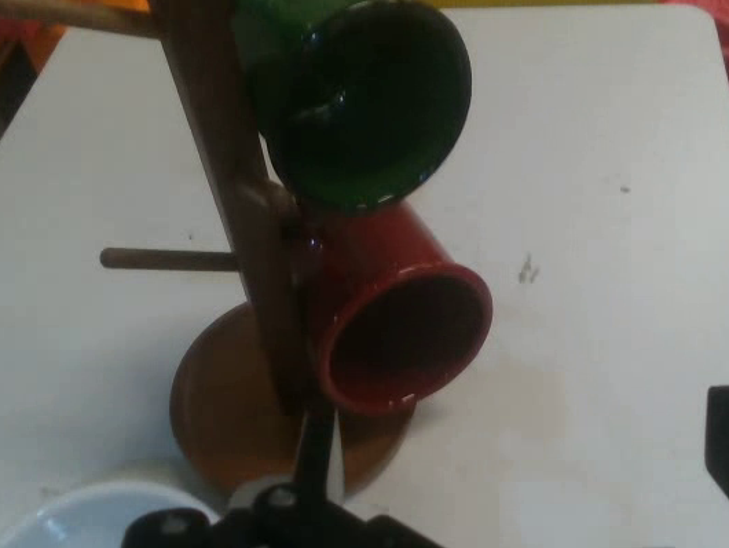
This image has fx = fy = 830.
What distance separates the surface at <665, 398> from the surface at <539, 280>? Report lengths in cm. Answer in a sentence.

The 3D distance between the surface at <665, 398> and the surface at <539, 280> comes to 11.2cm.

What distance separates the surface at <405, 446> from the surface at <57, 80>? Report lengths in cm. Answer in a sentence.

The 3D distance between the surface at <405, 446> and the surface at <57, 80> comes to 48.0cm.

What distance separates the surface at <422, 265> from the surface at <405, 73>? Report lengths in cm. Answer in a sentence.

The 3D distance between the surface at <422, 265> and the surface at <405, 73> comes to 9.0cm.

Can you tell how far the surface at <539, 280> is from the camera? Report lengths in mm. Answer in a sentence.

The surface at <539, 280> lies at roughly 552mm from the camera.

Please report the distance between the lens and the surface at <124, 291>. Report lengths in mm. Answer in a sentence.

The range from the camera to the surface at <124, 291> is 582mm.

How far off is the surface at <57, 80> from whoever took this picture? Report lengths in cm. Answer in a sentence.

Relative to the camera, the surface at <57, 80> sits at a depth of 74.5cm.

